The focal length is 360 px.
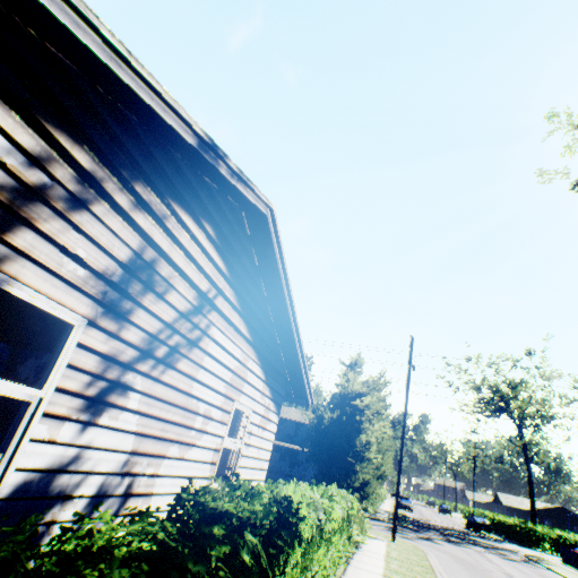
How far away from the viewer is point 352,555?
43.7 feet

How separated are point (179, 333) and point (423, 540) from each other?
26444 millimetres

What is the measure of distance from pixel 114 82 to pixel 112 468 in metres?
4.11

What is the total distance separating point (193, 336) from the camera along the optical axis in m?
5.56

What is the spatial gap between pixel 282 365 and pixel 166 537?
7013mm

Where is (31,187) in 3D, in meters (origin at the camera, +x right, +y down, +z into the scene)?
(-2.14, -0.84, 3.10)

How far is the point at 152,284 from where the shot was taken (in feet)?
15.0

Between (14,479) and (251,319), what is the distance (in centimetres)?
476

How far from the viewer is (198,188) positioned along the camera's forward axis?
5352mm

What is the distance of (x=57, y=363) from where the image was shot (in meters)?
3.44

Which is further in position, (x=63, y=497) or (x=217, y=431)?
(x=217, y=431)

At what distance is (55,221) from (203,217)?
2.38 m

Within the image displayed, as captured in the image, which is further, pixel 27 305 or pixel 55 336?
pixel 55 336

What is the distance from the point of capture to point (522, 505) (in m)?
73.6

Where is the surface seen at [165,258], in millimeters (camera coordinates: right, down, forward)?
(-1603, -391, 4791)

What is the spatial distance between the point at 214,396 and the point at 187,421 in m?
0.80

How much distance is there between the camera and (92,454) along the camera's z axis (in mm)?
3911

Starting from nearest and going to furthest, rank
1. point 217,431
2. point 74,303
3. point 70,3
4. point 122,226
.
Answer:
point 70,3 < point 74,303 < point 122,226 < point 217,431

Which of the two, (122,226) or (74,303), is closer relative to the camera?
(74,303)

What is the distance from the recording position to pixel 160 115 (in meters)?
3.76

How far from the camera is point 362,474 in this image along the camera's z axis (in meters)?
13.6

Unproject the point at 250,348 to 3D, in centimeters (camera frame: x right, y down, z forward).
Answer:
(-80, 127, 759)

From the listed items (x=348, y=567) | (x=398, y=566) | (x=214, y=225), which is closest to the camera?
(x=214, y=225)
